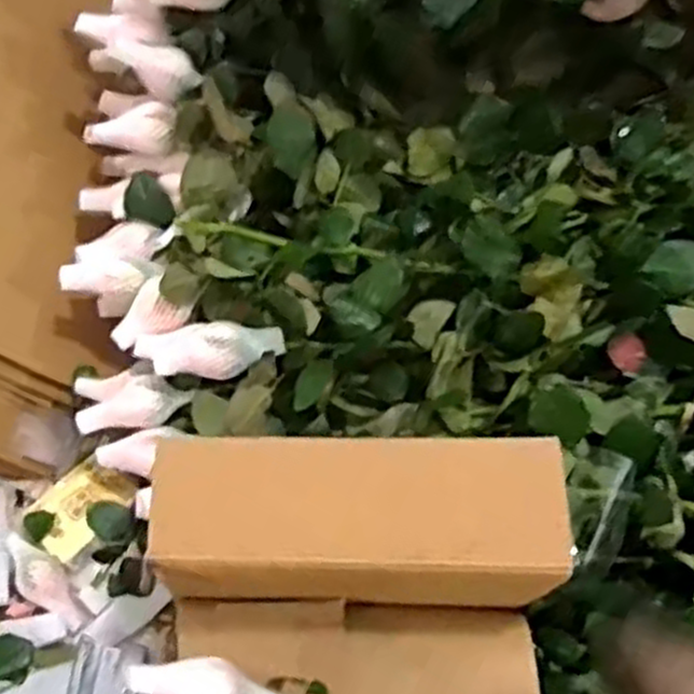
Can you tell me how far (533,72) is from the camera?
0.670m

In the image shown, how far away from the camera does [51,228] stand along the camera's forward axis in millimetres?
653

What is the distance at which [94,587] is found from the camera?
580 mm

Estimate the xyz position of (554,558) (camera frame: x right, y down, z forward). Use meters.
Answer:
(0.103, 0.108, 0.435)

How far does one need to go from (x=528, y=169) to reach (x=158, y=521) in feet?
1.303

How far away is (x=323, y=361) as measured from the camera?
542 mm

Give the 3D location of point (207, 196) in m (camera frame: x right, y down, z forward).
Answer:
(-0.095, -0.097, 0.577)

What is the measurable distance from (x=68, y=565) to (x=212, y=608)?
0.138 m

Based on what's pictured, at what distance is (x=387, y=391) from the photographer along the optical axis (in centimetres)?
56.6

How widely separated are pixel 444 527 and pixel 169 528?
138 mm

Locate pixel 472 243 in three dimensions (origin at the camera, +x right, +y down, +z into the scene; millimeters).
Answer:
(79, -64, 585)

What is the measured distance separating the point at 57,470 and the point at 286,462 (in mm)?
282

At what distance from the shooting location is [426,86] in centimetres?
66.5

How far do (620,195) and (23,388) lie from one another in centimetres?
44.9

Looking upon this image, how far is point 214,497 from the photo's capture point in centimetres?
42.6

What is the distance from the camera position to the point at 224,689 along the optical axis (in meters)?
0.406

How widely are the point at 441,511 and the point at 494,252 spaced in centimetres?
21.5

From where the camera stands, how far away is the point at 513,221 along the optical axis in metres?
0.613
